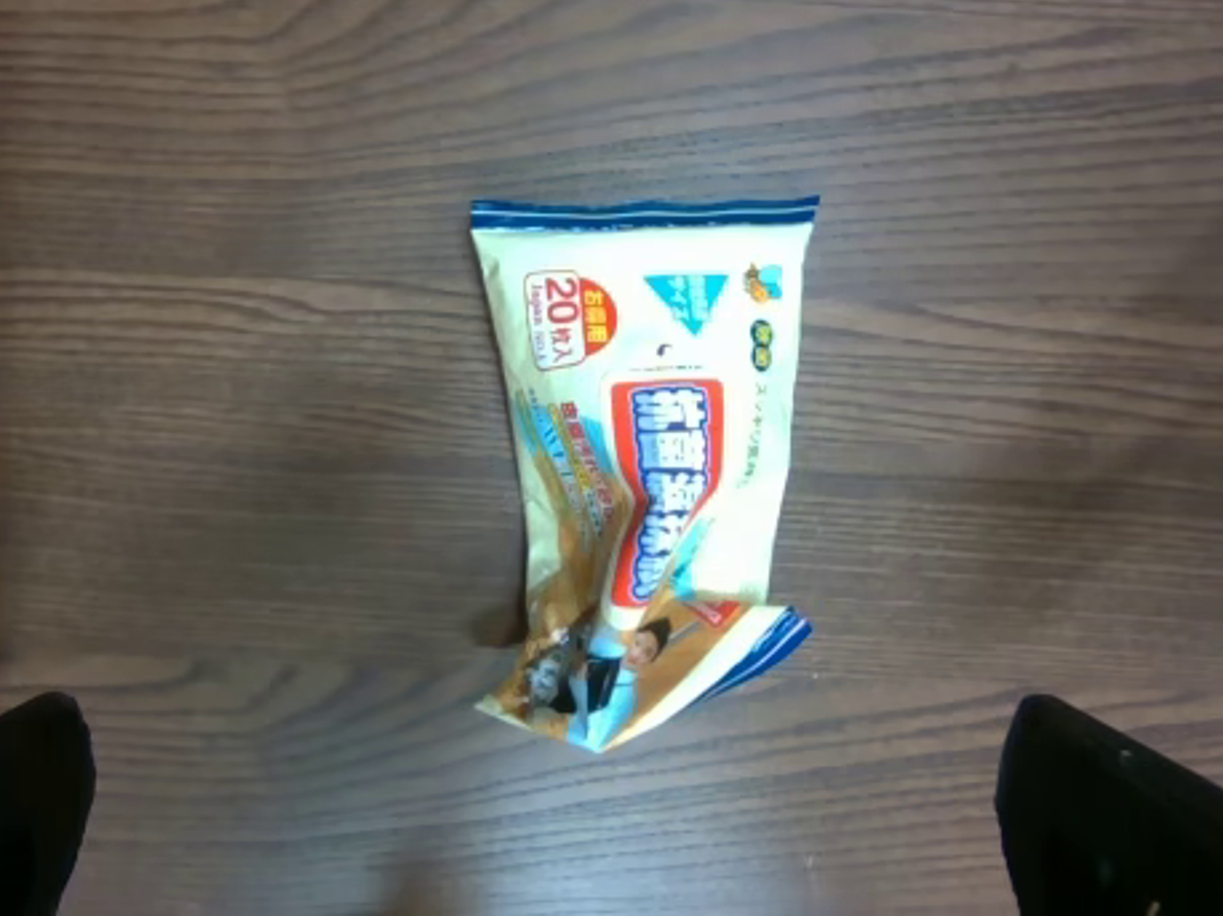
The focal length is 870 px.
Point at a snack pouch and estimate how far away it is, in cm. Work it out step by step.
Position in the image: (642, 292)
Opposite edges: (644, 203), (650, 726)
Size in the image = sqrt((650 - 644)^2 + (726 - 203)^2) = 523 px
Real size: about 20.2 cm
Depth = focal length * real size / size in the image = 870 * 20.2 / 523 = 33.6 cm
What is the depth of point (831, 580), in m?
0.370
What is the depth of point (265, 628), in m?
0.365
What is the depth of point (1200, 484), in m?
0.371
